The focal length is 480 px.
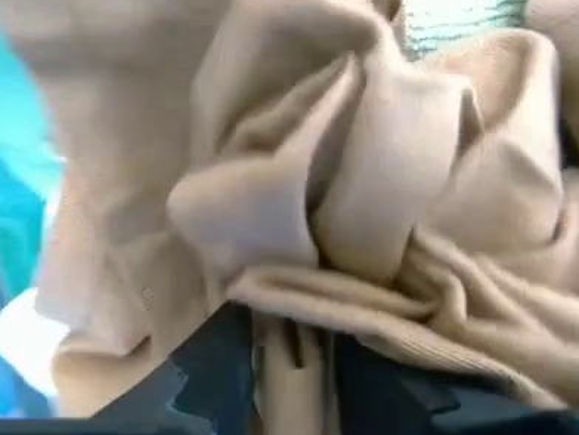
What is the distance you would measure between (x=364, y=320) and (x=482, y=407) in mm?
24

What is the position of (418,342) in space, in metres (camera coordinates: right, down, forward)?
(0.020, 0.019, 0.075)

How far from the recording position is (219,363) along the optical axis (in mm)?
72

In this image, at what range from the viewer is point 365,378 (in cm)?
7.8

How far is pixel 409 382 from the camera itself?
68mm

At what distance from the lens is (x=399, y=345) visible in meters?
0.076

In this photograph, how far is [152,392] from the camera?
0.061m

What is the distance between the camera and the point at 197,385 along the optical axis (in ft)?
0.210

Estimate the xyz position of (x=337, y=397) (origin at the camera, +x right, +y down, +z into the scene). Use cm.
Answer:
(0.9, 3.5, 9.4)

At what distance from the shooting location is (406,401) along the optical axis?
0.065m

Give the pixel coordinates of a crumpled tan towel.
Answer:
[384,249]

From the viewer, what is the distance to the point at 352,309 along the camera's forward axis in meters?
0.083
